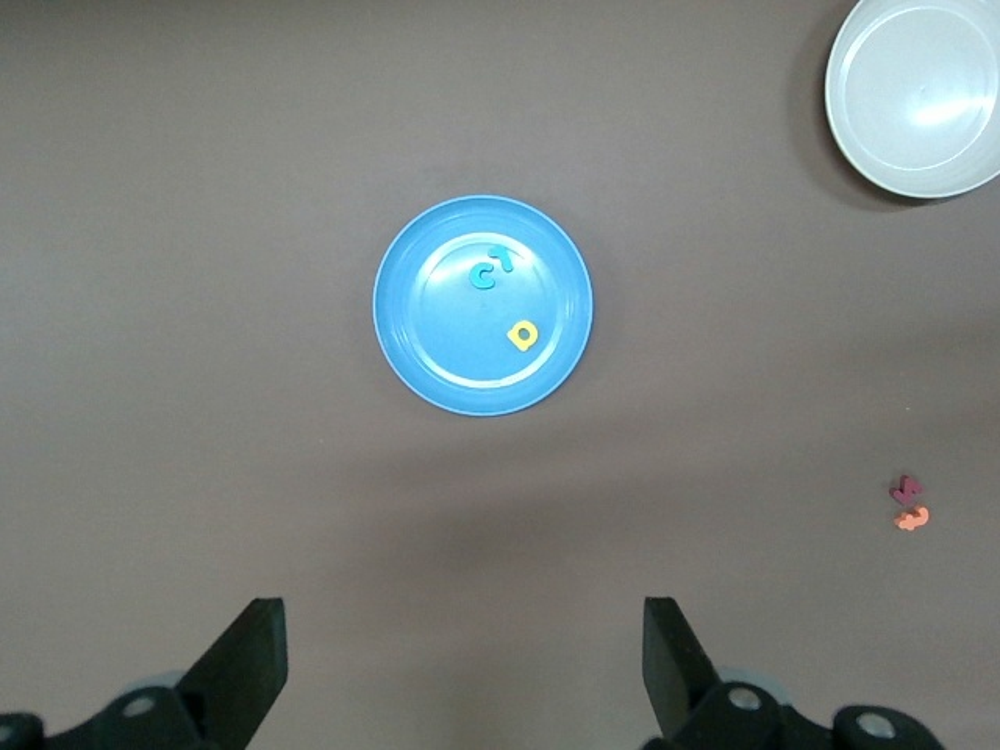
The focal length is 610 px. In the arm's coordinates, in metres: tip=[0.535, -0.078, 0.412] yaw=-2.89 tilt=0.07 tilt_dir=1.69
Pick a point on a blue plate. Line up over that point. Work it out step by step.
Blue plate: pixel (485, 297)
Where the gripper would land: (498, 378)
Error right in the image ~ -0.012 m
Error up in the image ~ 0.075 m
Image right, in the arm's axes = (cos(yaw), sin(yaw)) = (cos(-2.89), sin(-2.89)) = (-0.969, -0.249)
Image up, in the arm's axes = (-sin(yaw), cos(yaw)) = (0.249, -0.969)
Move = error right * image right + error up * image up = -0.012 * (-0.969, -0.249) + 0.075 * (0.249, -0.969) = (0.030, -0.070) m
Goal = tip + move = (0.535, -0.078) + (0.030, -0.070) = (0.565, -0.148) m
Distance to move = sqrt(0.030**2 + (-0.070)**2) = 0.076 m
Lined up to begin with (within 0.02 m)? 0.076 >= 0.02, so no
